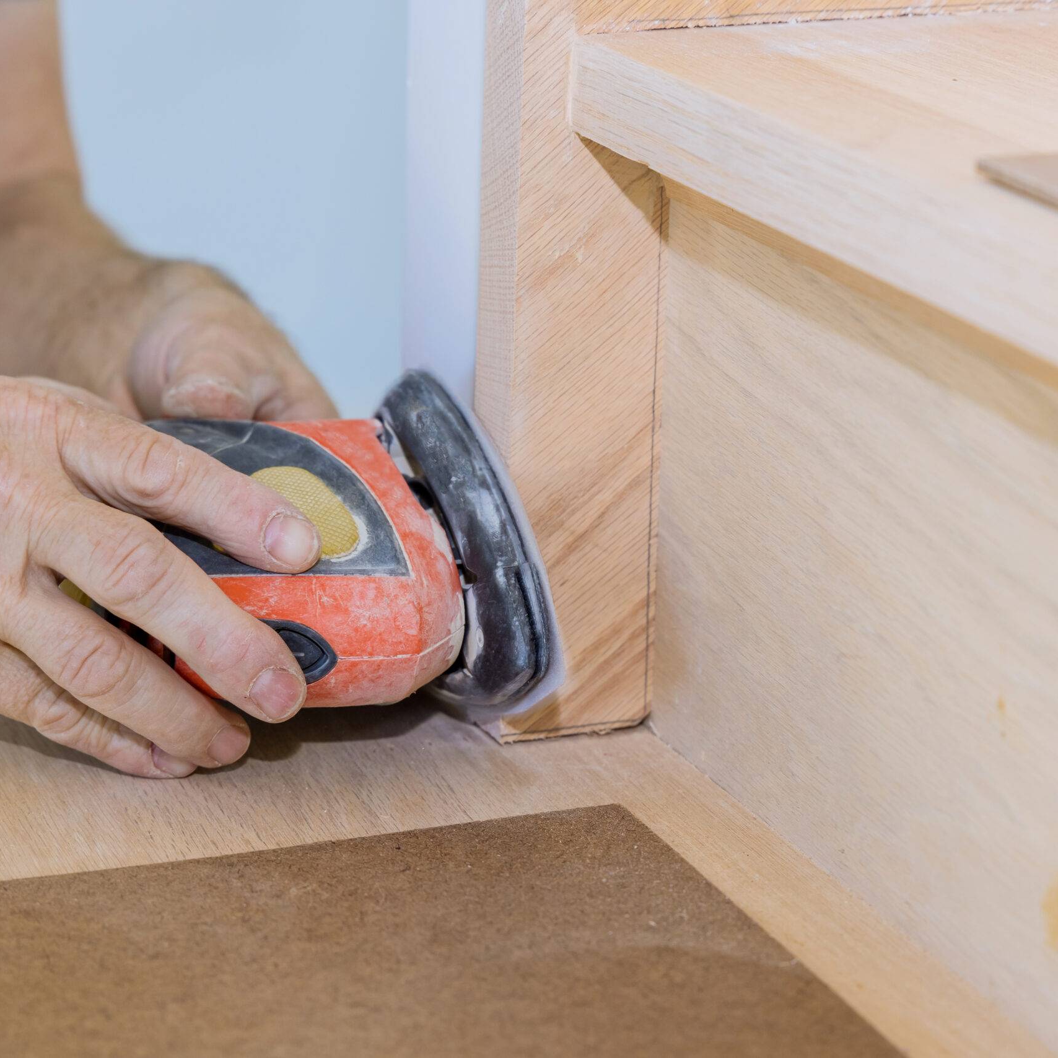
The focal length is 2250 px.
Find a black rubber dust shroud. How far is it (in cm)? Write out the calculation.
Position in the image: (477, 549)
Edges: (423, 371), (518, 698)
Size in the image = √((518 − 423)² + (698 − 371)²) = 341 px
Actual size ≈ 9.8 cm
Distance from the camera = focal length × actual size / size in the image = 2250 × 9.8 / 341 = 64.7 cm
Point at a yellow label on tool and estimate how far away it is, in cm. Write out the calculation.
Position in the image: (315, 507)
Edges: (274, 467), (355, 546)
Size in the image = √((355 − 274)² + (546 − 467)²) = 113 px
Actual size ≈ 3.2 cm
Distance from the camera = focal length × actual size / size in the image = 2250 × 3.2 / 113 = 63.7 cm
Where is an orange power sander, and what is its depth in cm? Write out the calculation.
Position in the image: (393, 555)
Edges: (171, 419), (552, 689)
Size in the image = √((552 − 171)² + (689 − 419)²) = 467 px
Actual size ≈ 13.3 cm
Distance from the camera = focal length × actual size / size in the image = 2250 × 13.3 / 467 = 64.1 cm
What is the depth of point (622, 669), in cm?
69.2
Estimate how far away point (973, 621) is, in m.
0.554
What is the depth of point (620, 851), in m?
0.612
